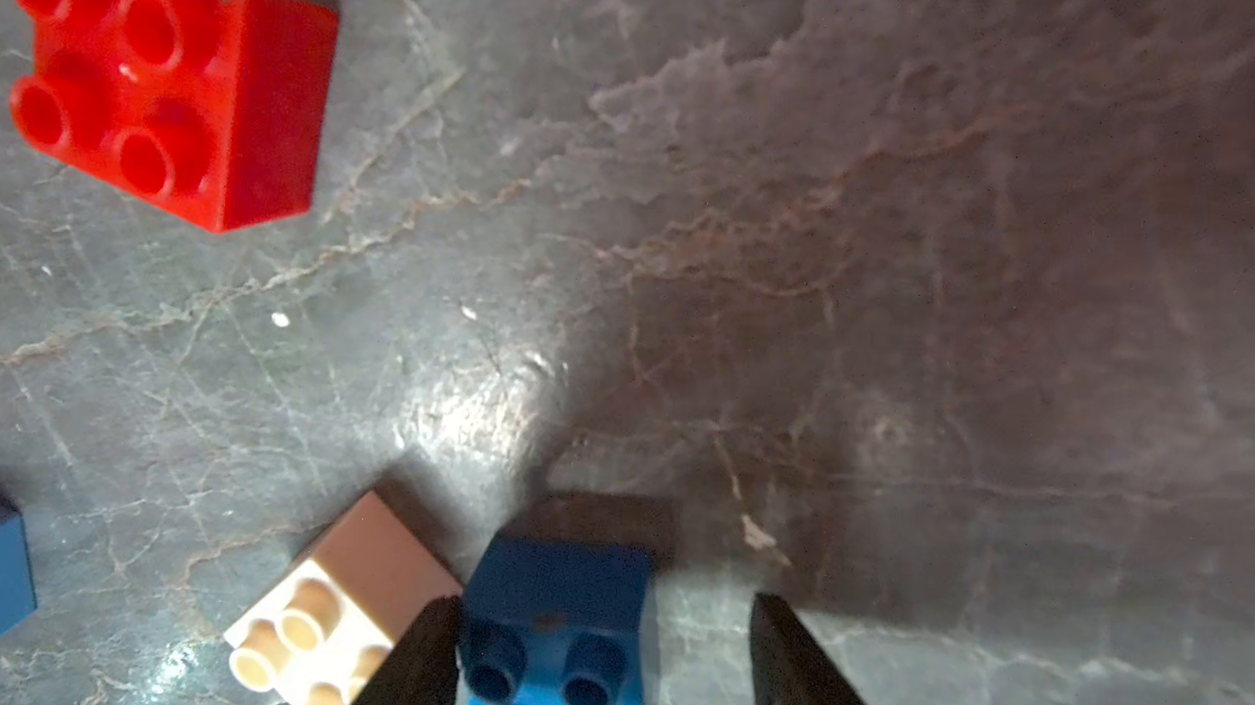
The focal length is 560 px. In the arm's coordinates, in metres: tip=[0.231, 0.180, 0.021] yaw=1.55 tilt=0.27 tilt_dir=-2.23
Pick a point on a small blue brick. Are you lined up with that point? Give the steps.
Small blue brick: pixel (559, 638)
Spot straight below the gripper: (602, 637)
Gap right in the image ≈ -0.006 m
Gap up in the image ≈ 0.002 m
Image right, in the arm's axes = (cos(yaw), sin(yaw)) = (cos(1.55), sin(1.55)) = (0.021, 1.000)
Image up, in the arm's axes = (-sin(yaw), cos(yaw)) = (-1.000, 0.021)
Move = gap right · image right + gap up · image up = -0.006 · (0.021, 1.000) + 0.002 · (-1.000, 0.021) = (-0.002, -0.006) m
Goal = tip + move = (0.231, 0.180) + (-0.002, -0.006) = (0.229, 0.174) m
Length of the move = √((-0.002)² + (-0.006)²) = 0.006 m
Lined up (within 0.02 m)? 0.006 < 0.02, so yes
